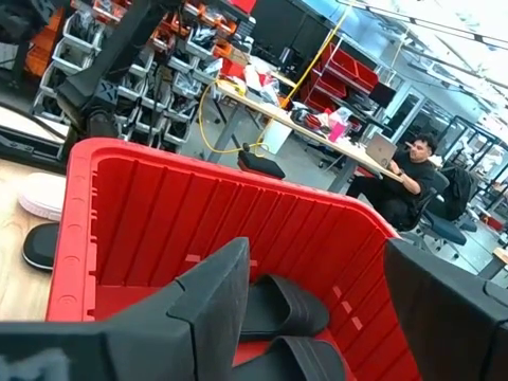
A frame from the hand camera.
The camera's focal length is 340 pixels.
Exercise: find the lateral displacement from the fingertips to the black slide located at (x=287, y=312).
Left by 0.2 inches

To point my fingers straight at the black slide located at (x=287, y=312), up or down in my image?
Down

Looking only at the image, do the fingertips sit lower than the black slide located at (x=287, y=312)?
No

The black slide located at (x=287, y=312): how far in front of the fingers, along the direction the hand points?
Approximately 12.1 inches

